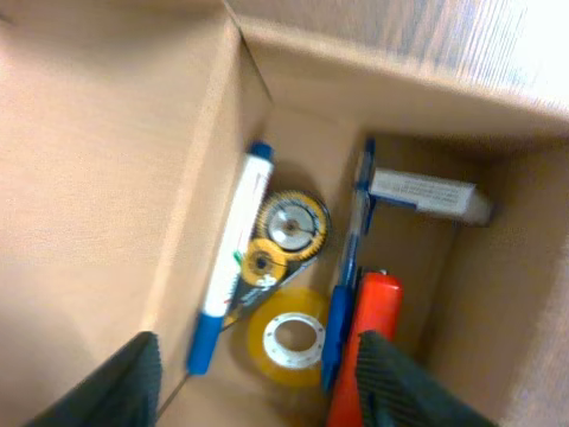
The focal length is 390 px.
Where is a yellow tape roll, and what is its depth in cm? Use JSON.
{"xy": [289, 365], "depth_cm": 22.9}
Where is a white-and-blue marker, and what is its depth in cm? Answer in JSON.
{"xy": [257, 166], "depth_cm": 21.1}
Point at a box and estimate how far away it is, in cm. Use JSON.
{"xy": [78, 108], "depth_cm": 17.0}
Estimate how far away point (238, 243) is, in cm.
21.8
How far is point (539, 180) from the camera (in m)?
0.17
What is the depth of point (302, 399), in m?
0.24
